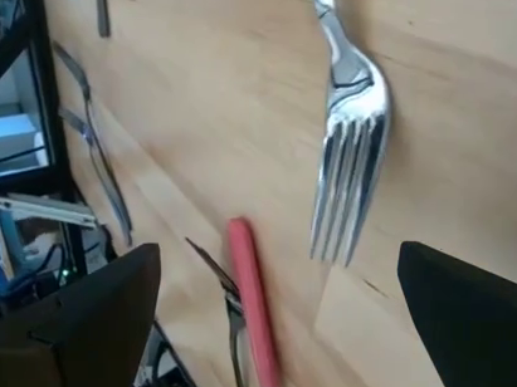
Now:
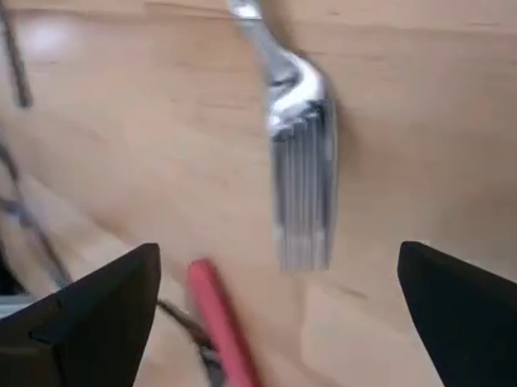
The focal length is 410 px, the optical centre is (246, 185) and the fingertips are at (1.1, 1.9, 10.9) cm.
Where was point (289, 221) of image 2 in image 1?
[325, 217]
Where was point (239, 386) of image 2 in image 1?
[254, 339]
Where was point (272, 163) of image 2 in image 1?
[322, 158]
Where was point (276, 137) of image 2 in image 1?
[329, 137]
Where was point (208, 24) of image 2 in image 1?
[285, 0]
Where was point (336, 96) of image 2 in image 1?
[394, 105]
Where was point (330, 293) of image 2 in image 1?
[349, 276]
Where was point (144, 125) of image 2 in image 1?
[209, 81]
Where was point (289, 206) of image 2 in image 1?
[329, 204]
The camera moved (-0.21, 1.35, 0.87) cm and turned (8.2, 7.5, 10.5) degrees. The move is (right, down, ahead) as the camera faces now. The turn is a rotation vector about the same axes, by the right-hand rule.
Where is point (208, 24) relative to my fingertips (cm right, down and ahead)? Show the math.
Match in image 1: (285, 0)
Lens distortion: small
Without the rotation = (285, 0) rotated by (-8.2, -7.5, -10.5) degrees = (203, 67)
Parallax in y = 67 - 24 = 43 px
Pixels from centre = 67 - 185 = -118 px
Depth = (focal length * move down - pixels from centre * move ahead) / parallax = (410 * 1.35 - (-118) * 0.87) / 43 = (553.5 - (-102.66)) / 43 = 656.16 / 43 = 15.3 cm
Right of the camera = (x - centre x) * depth / focal length = (208 - 246) * 15.3 / 410 = -1.4 cm
Down from the camera = (y - centre y) * depth / focal length = (24 - 185) * 15.3 / 410 = -6.0 cm
Offset = (right, down, depth) - fingertips = (-1.4, -6.0, 15.3) - (1.1, 1.9, 10.9) = (-2.5, -7.9, 4.4) cm
If I closed now, would that point be between the fingertips? no
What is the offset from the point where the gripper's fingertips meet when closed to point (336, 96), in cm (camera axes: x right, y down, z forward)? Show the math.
Match in image 1: (394, 105)
Lens distortion: small
Without the rotation = (394, 105) rotated by (-8.2, -7.5, -10.5) degrees = (323, 147)
Parallax in y = 147 - 96 = 51 px
Pixels from centre = 147 - 185 = -38 px
Depth = (focal length * move down - pixels from centre * move ahead) / parallax = (410 * 1.35 - (-38) * 0.87) / 51 = (553.5 - (-33.06)) / 51 = 586.56 / 51 = 11.5 cm
Right of the camera = (x - centre x) * depth / focal length = (336 - 246) * 11.5 / 410 = 2.5 cm
Down from the camera = (y - centre y) * depth / focal length = (96 - 185) * 11.5 / 410 = -2.5 cm
Offset = (right, down, depth) - fingertips = (2.5, -2.5, 11.5) - (1.1, 1.9, 10.9) = (1.4, -4.4, 0.6) cm
If I closed now, would that point be between the fingertips? no
